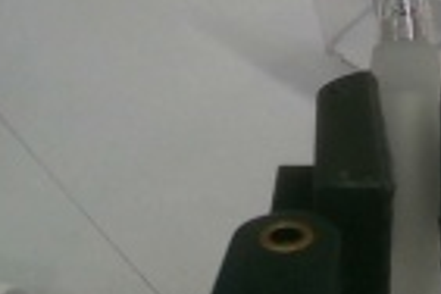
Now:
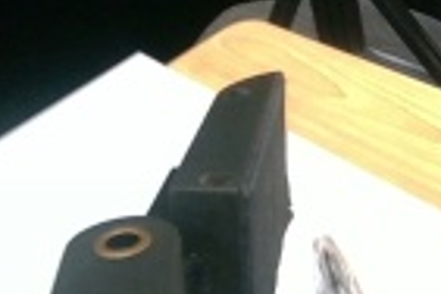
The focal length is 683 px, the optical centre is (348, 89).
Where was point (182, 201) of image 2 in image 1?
on the gripper
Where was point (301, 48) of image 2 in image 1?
out of view
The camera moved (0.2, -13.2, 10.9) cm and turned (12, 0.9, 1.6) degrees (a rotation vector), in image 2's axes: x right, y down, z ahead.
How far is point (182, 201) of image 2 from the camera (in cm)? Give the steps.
Match in image 1: it moves with the camera, so can't triangulate
Estimated depth ≈ 7.2 cm
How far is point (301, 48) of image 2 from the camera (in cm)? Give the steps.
Match in image 1: out of view, so can't triangulate
Estimated depth ≈ 50.5 cm
